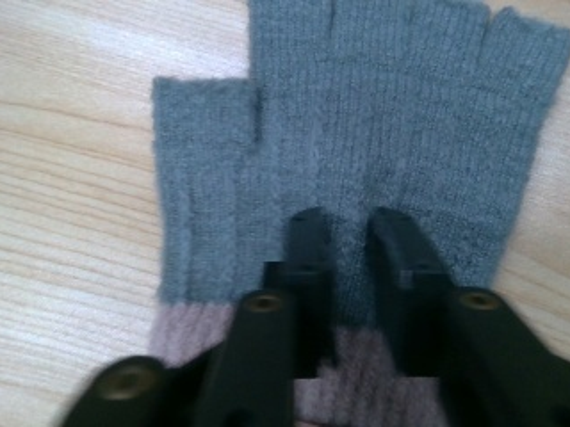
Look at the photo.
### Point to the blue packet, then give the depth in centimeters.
No blue packet in view, so I can't say.

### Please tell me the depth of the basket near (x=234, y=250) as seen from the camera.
I don't see the basket anywhere in the frame.

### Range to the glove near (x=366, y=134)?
That's 9.4 cm.

